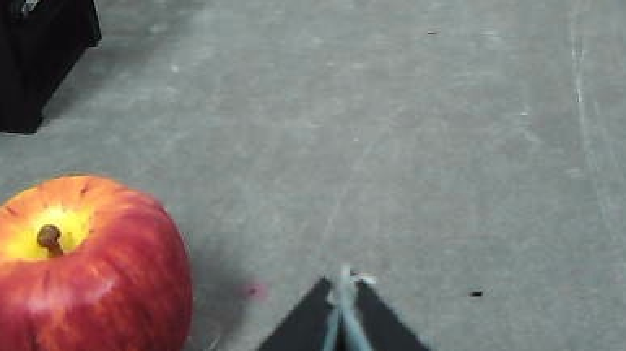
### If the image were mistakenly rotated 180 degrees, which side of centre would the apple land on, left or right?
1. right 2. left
1

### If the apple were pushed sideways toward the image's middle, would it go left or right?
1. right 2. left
1

